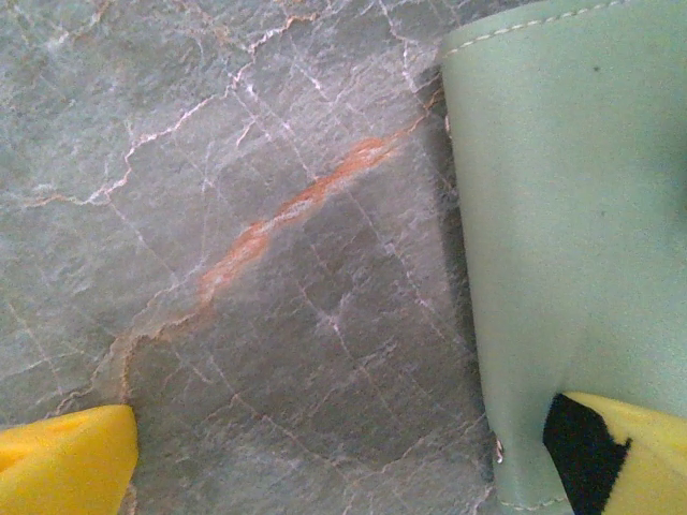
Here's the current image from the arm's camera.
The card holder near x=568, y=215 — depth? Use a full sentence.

Relative to the camera, the card holder near x=568, y=215 sits at a depth of 7.9 centimetres.

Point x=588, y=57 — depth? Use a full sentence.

Relative to the camera, point x=588, y=57 sits at a depth of 7.4 centimetres.

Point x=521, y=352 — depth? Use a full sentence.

Relative to the camera, point x=521, y=352 sits at a depth of 8.6 centimetres.

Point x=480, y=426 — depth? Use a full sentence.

Relative to the camera, point x=480, y=426 sits at a depth of 10.2 centimetres.

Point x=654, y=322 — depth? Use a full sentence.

Relative to the camera, point x=654, y=322 sits at a depth of 8.4 centimetres.

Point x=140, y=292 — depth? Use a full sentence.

Relative to the camera, point x=140, y=292 sits at a depth of 9.3 centimetres.

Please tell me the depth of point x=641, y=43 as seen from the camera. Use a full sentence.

The scene depth at point x=641, y=43 is 7.4 centimetres.

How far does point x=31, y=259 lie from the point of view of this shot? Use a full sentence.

Judging by eye, point x=31, y=259 is 9.0 centimetres from the camera.

